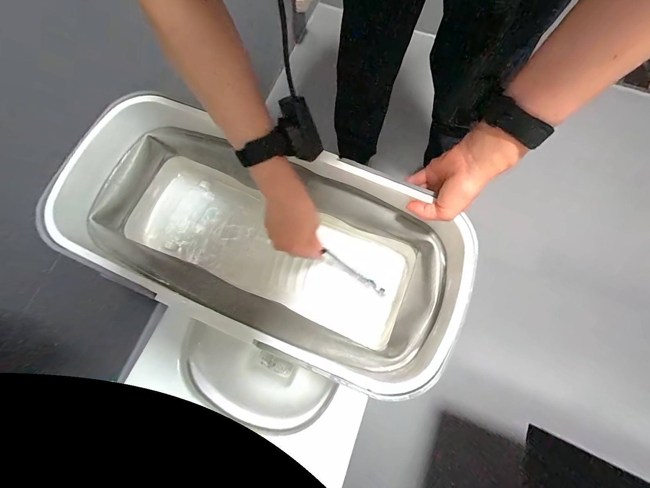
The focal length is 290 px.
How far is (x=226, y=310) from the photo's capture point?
0.369 m

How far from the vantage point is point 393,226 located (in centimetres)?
41.9

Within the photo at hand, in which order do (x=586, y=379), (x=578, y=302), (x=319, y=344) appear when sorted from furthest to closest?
(x=578, y=302)
(x=586, y=379)
(x=319, y=344)

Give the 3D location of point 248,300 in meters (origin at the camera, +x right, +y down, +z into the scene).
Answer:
(-0.105, 0.077, 0.396)

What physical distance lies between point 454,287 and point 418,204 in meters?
0.122

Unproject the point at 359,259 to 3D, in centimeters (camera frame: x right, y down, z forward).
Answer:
(6.3, 2.8, 52.5)

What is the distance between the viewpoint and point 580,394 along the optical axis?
1.026m

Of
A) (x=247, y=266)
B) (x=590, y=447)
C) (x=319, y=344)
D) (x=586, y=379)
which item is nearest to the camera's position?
(x=319, y=344)

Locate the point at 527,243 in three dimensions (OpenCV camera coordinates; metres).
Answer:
(0.900, -0.003, 1.289)

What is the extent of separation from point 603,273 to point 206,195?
146.2 cm

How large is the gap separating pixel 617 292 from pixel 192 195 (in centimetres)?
149.6

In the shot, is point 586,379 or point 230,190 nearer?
point 230,190

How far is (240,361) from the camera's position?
0.579 meters

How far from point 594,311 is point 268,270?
4.306 ft

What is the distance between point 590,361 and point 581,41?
128.0 centimetres

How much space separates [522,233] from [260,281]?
50.88 inches

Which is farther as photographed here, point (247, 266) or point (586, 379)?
point (586, 379)

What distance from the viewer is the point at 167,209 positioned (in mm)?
523

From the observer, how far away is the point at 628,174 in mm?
1156

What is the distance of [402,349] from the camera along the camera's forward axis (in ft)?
1.233

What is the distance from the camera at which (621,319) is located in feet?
3.510

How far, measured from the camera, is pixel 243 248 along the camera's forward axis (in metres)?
0.515

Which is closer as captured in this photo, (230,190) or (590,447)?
(230,190)
